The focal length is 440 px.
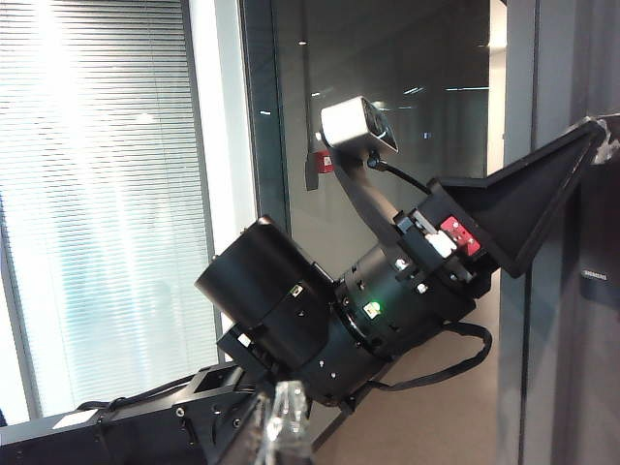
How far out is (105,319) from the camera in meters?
1.594

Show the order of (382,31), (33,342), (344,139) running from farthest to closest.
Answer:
(382,31), (33,342), (344,139)

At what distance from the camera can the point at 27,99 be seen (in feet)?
4.521

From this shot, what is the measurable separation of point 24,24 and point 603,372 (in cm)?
168.0

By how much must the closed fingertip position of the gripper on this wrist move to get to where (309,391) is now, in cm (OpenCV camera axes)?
(0.6, 5.3, 15.1)

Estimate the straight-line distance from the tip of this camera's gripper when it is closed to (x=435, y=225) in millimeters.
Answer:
142

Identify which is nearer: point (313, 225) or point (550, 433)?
point (550, 433)

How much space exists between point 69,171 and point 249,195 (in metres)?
0.614

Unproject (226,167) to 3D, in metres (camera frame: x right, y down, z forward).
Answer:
(-0.338, -0.242, 1.667)

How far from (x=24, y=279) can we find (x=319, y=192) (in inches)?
45.77

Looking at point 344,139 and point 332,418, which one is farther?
point 332,418

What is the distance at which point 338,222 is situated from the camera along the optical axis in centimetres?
208.8

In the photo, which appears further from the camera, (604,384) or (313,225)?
(313,225)

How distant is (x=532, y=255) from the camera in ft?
0.684

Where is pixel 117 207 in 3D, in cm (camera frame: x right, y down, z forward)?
(-69.6, -8.2, 155.5)

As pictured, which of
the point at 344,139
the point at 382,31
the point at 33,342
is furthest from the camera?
the point at 382,31

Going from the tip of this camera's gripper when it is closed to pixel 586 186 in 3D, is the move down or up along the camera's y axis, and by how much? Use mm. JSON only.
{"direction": "up", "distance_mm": 62}

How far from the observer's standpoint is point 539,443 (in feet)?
0.932

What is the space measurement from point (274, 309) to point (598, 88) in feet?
0.698

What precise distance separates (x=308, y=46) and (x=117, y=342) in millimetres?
1433

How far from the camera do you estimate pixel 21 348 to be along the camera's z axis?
4.831ft

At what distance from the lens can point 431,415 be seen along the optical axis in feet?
7.613

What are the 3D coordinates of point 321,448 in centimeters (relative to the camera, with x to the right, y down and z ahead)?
(2.7, 105.0, 214.2)

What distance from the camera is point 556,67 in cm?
25.6

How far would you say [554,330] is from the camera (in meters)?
0.272

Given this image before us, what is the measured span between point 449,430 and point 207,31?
6.854ft

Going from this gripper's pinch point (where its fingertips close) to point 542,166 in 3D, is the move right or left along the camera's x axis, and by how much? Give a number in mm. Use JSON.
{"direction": "right", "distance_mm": 121}
